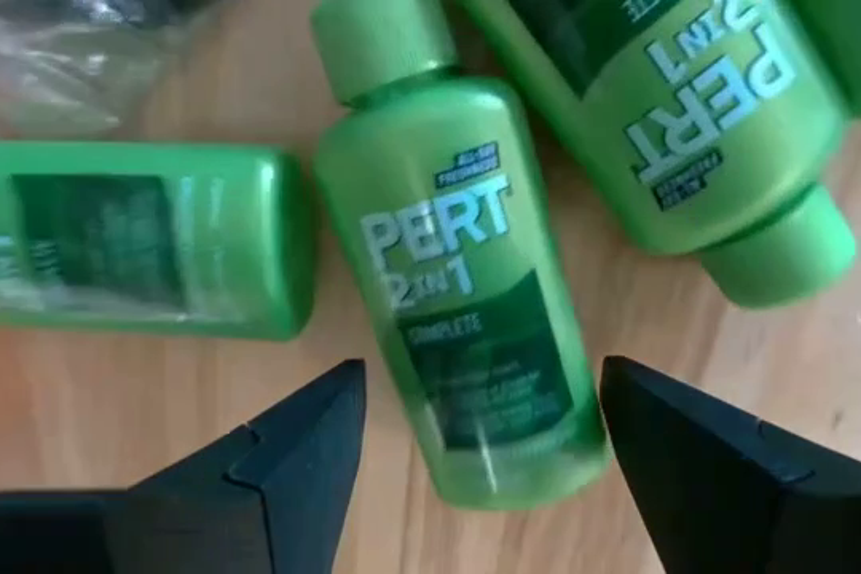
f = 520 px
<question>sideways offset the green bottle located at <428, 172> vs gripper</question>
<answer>left by 1.3 cm</answer>
